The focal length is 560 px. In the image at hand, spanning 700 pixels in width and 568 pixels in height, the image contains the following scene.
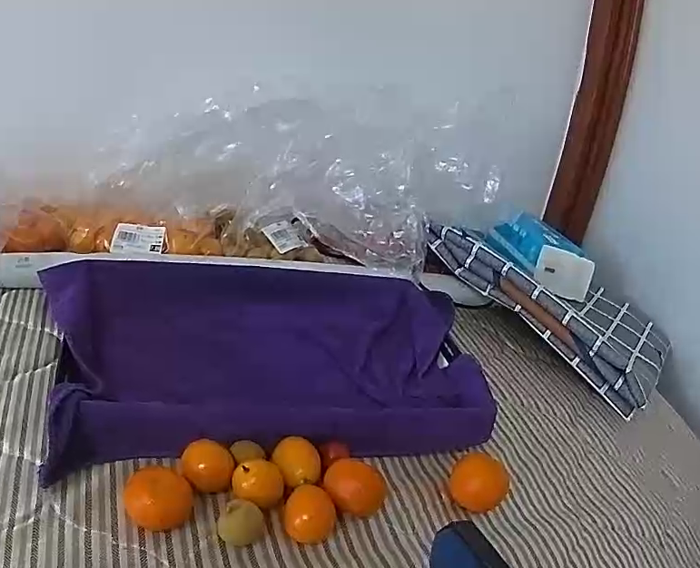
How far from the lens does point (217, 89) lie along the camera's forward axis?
0.612 metres

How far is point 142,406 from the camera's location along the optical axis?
0.328m

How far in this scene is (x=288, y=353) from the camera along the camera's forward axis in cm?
47.1

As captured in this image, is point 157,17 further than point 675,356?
No

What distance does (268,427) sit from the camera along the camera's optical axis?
0.355 metres

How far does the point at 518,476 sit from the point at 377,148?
37.0cm

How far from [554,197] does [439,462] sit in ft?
1.959

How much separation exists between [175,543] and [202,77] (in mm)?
505

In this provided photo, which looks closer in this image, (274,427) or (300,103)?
(274,427)

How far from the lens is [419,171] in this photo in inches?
23.16

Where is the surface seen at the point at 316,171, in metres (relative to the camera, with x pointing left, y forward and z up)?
(0.035, 0.636, 0.130)

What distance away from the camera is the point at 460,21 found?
0.678 meters

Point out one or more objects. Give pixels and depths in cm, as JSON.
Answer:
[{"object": "small greenish fruit", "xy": [240, 523], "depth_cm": 29.0}, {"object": "purple towel", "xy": [253, 362], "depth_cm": 44.9}, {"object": "folded checked cloth", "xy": [572, 316], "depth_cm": 55.9}]

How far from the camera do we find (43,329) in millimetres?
429

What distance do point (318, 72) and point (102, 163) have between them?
0.278m

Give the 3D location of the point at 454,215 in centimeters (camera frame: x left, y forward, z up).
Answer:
(-11.4, 59.4, 7.4)

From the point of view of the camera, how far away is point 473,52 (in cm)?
70.5

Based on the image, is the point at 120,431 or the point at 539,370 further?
the point at 539,370
